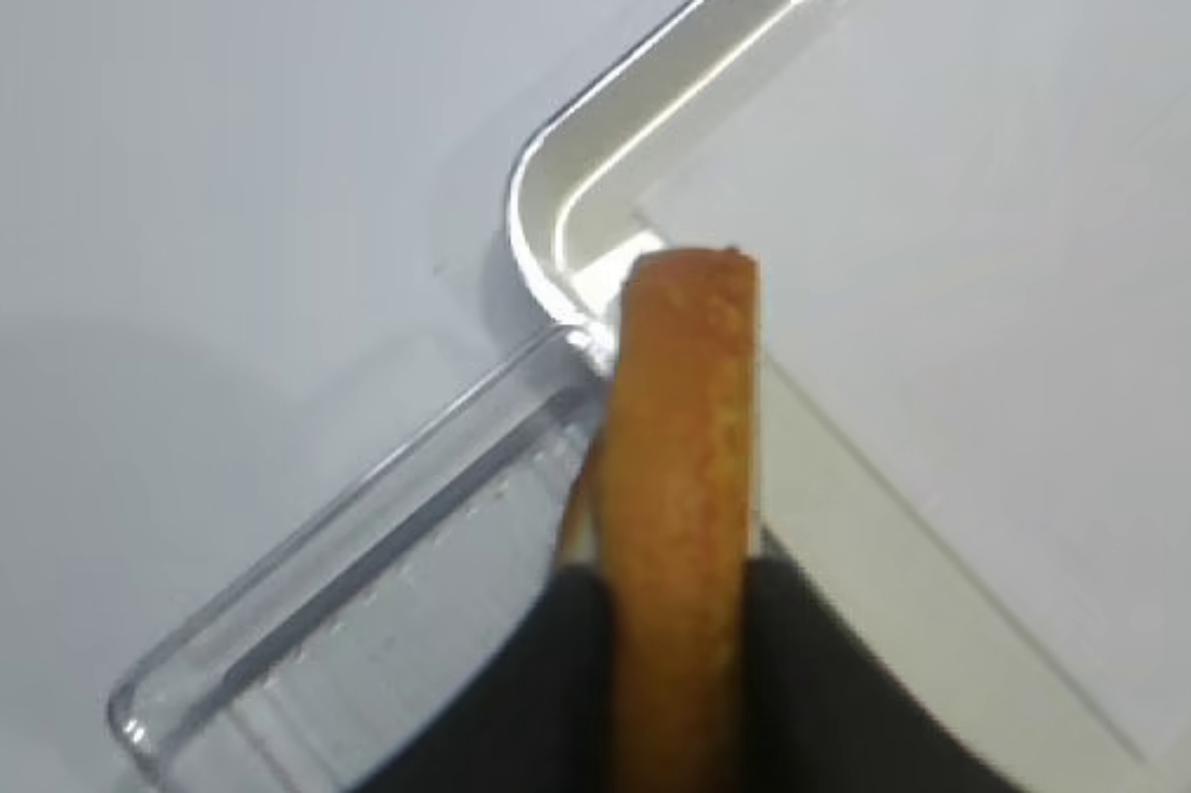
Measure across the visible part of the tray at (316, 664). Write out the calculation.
Physical size ≈ 13.9 cm
Opposite edges: (158, 792), (584, 447)
Size in pixels = sqrt((584 - 158)^2 + (792 - 447)^2) = 548 px
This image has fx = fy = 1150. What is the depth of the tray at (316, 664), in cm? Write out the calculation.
Depth = focal length * physical size / size in pixels = 1150 * 13.9 / 548 = 29.2 cm
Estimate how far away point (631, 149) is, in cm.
32.1
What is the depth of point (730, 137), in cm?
32.2
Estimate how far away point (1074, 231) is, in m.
0.324
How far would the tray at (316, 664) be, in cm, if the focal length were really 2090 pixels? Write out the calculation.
Depth = focal length * physical size / size in pixels = 2090 * 13.9 / 548 = 53.0 cm
